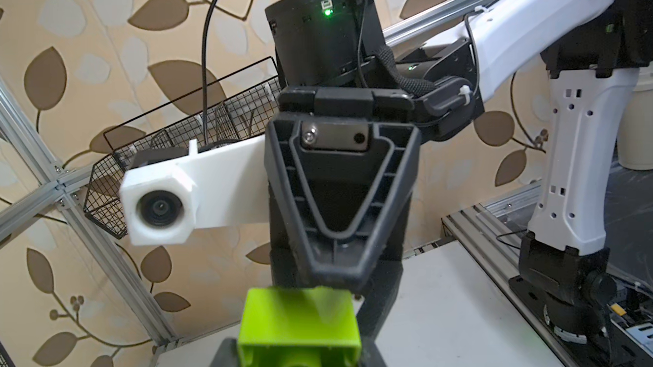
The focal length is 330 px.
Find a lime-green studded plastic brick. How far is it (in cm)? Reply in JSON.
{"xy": [297, 340], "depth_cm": 8.7}
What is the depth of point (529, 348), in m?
0.454
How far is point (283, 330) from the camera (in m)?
0.089
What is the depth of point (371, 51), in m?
0.233
